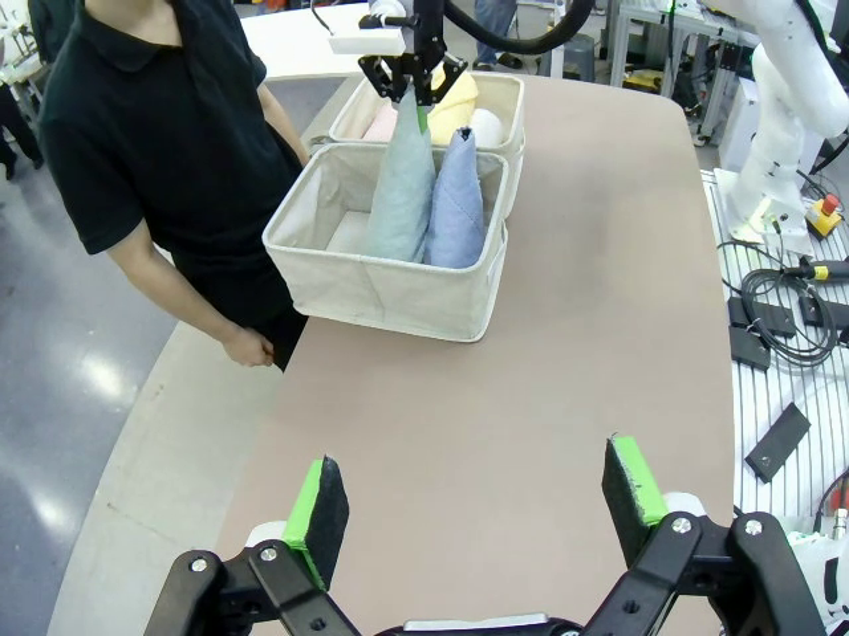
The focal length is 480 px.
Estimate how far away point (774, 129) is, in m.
0.707
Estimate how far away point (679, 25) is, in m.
1.531
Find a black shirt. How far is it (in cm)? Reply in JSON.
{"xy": [159, 119], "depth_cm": 54.0}
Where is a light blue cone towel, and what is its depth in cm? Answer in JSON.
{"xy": [402, 192], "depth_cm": 58.4}
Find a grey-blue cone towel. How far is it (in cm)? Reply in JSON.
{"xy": [458, 199], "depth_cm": 58.0}
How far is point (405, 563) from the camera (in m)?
0.479
